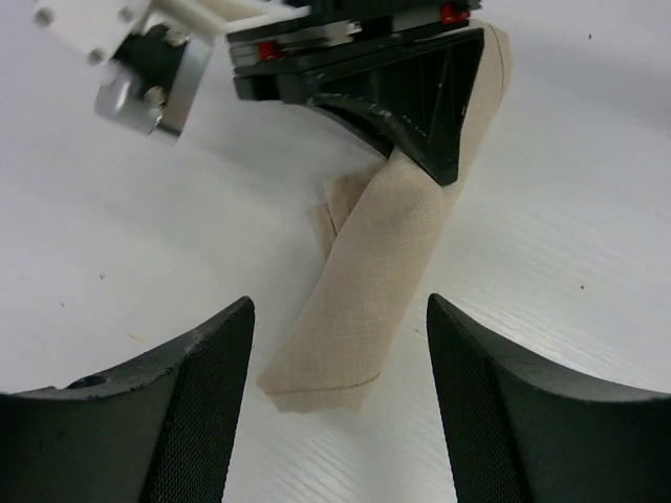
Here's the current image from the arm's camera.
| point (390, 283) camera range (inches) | 8.3 |
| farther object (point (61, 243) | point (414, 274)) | point (61, 243) |
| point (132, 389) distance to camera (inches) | 2.7 |
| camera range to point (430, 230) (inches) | 8.8 |
